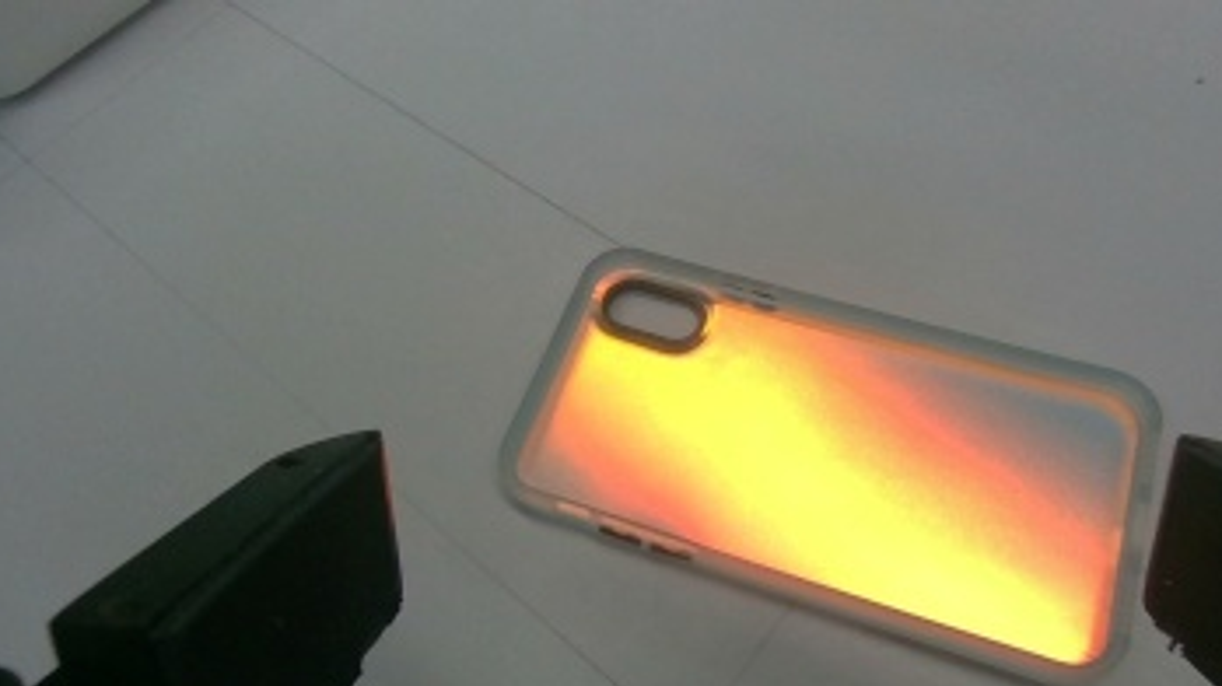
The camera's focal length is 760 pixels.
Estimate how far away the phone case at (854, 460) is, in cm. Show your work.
Real size: about 15.0 cm
Edge pixels: (545, 368), (1128, 543)
Size in the image = sqrt((1128 - 545)^2 + (543 - 368)^2) = 609 px
Distance = focal length * real size / size in the image = 760 * 15.0 / 609 = 18.7 cm
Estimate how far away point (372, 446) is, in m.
0.086
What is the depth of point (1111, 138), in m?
0.217
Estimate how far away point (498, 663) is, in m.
0.179
